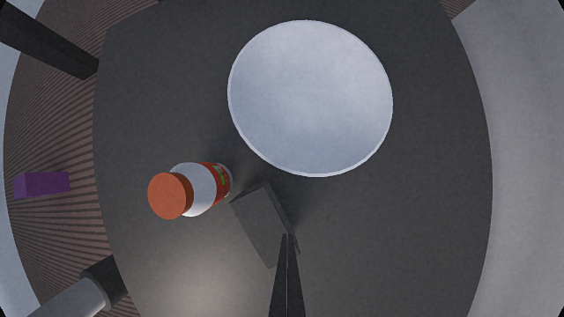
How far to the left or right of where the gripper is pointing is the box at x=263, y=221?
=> Left 1.9 cm.
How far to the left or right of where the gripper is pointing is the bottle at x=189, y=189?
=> Left 6.2 cm.
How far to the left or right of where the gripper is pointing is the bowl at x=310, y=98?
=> Right 2.6 cm.
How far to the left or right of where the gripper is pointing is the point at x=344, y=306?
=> Right 8.6 cm.
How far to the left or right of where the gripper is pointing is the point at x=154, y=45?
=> Left 19.8 cm.
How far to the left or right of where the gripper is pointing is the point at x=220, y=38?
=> Left 9.0 cm.
